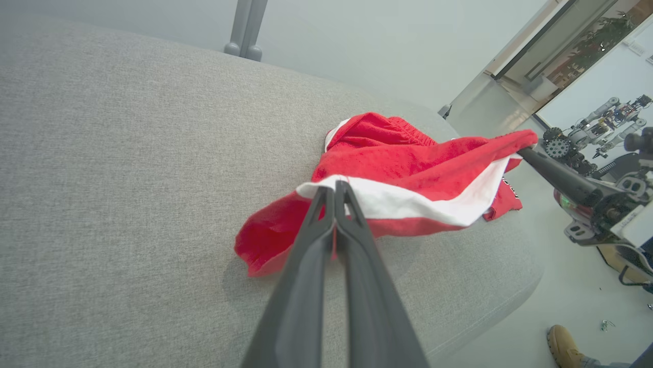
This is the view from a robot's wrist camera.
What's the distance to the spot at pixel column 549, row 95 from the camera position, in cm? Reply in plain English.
The spot at pixel column 549, row 95 has a depth from the camera of 340.2 cm.

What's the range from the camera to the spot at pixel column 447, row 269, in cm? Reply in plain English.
The spot at pixel column 447, row 269 has a depth from the camera of 33.4 cm.

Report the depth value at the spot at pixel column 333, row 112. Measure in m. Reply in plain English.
The distance between the lens and the spot at pixel column 333, row 112 is 0.419 m.

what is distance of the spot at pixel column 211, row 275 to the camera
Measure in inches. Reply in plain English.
The camera sees the spot at pixel column 211, row 275 at a depth of 7.9 in.

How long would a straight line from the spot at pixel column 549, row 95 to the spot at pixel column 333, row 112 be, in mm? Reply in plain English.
The segment joining the spot at pixel column 549, row 95 and the spot at pixel column 333, row 112 has a length of 4472 mm.

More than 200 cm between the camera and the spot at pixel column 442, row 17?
no

